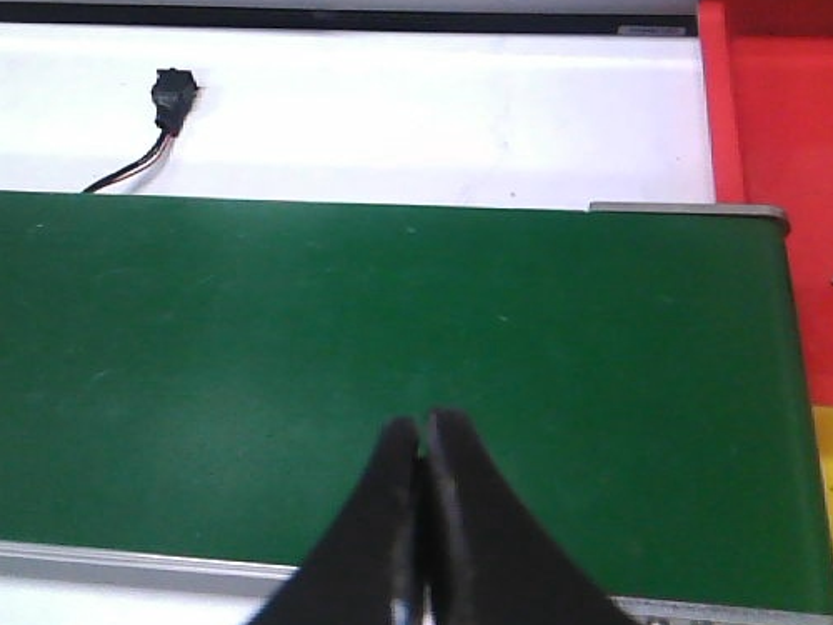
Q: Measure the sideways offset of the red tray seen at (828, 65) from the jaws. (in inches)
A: 8.5 in to the right
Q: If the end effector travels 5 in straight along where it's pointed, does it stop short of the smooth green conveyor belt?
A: yes
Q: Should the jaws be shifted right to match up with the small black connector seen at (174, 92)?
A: no
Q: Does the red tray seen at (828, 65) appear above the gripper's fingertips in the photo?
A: yes
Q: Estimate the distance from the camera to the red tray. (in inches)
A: approximately 17.7 in
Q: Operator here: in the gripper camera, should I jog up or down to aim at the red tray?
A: up
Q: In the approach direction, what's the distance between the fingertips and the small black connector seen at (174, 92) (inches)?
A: approximately 14.6 in
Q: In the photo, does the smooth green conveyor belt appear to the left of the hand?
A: yes
